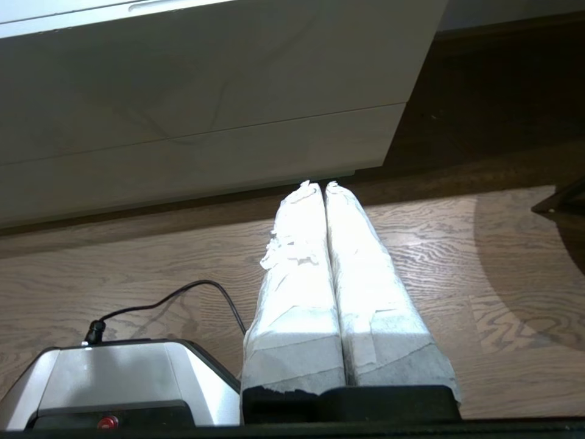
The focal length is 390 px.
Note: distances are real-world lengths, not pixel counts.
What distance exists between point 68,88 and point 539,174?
99.5 cm

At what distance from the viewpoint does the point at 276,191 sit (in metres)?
0.993

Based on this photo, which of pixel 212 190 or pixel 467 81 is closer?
pixel 212 190

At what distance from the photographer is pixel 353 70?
1.816 feet

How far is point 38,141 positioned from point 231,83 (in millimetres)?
331

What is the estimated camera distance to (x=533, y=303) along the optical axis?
2.859 ft

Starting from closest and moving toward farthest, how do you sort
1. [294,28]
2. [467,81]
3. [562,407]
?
1. [294,28]
2. [562,407]
3. [467,81]

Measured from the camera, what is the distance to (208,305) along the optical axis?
0.917m

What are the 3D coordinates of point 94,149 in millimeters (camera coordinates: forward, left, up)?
(662, 336, 119)

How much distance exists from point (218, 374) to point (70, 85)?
477 millimetres

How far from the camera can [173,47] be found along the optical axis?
469mm

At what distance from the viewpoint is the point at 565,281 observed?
2.898 ft

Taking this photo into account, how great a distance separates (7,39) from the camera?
0.416 metres

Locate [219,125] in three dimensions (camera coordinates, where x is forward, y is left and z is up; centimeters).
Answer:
(63.6, 11.9, 15.1)

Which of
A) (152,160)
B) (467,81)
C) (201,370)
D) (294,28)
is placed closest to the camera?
(294,28)

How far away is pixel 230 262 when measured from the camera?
94.8cm

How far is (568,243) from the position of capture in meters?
0.904

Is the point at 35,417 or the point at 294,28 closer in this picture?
the point at 294,28

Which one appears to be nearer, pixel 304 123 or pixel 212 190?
pixel 304 123

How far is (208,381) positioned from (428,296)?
51.9 cm

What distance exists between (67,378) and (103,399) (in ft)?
0.233

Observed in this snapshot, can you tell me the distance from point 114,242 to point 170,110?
0.516m

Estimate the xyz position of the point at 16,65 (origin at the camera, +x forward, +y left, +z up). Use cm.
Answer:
(45.7, 32.5, 18.1)
